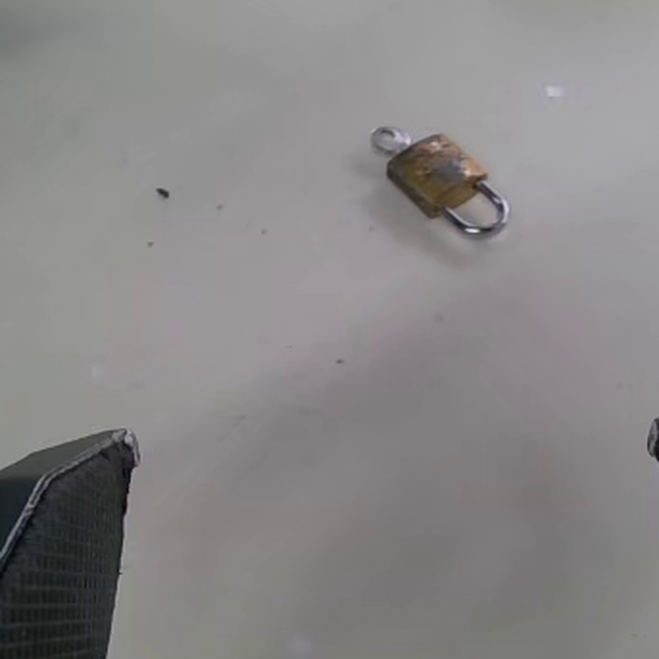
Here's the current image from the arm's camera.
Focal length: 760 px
Query: how wide the brass padlock is?
Result: 0.021 metres
Query: Distance of the brass padlock from the lens?
Result: 0.215 metres
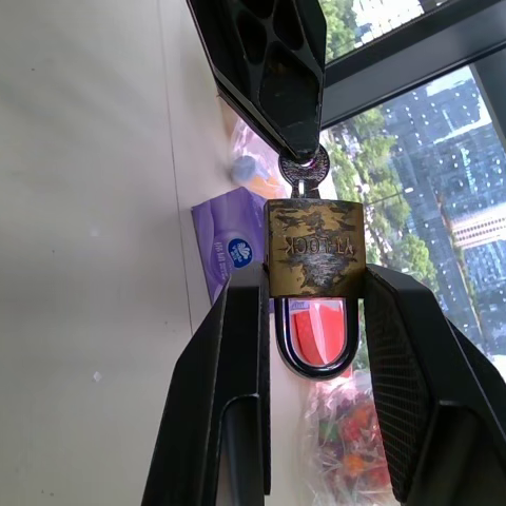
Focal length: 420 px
Query: Distance of the brass padlock at (x=314, y=234) from the lens?
Result: 0.098 metres
